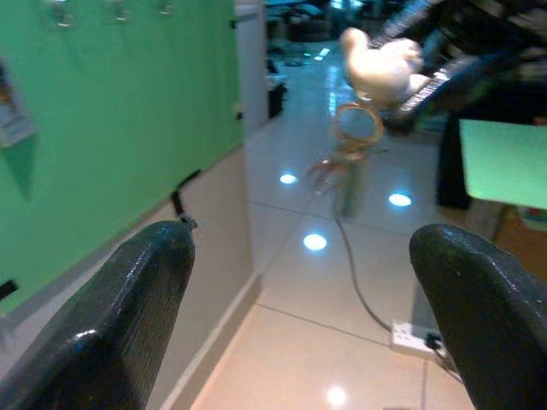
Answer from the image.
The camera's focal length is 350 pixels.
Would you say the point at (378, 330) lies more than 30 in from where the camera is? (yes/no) Yes.
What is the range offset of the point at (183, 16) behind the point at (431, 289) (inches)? 18.8 in.
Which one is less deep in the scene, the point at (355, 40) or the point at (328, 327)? The point at (355, 40).
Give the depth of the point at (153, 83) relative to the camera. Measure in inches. 21.3 in.
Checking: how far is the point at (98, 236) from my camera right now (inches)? 20.1 in.
